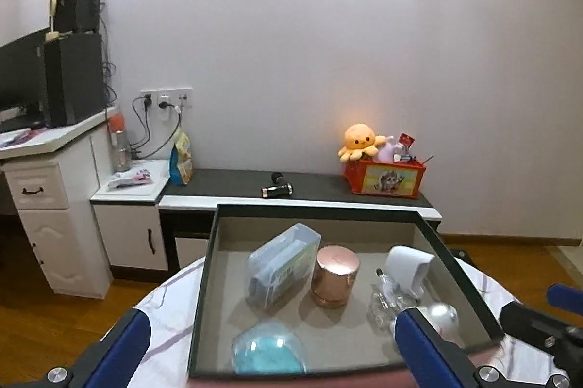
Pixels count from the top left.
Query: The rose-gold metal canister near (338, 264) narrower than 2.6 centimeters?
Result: No
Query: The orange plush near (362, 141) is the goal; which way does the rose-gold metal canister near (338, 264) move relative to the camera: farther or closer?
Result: Farther
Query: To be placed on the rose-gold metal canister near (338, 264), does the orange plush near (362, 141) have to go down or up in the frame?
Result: Down
